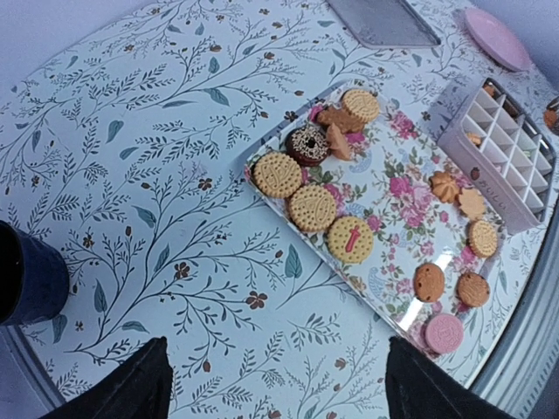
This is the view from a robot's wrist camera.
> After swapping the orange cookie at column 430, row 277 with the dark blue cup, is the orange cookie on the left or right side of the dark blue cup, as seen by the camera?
left
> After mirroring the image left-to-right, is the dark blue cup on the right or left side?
right
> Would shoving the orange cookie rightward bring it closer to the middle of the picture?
no
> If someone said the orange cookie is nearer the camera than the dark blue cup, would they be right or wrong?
wrong
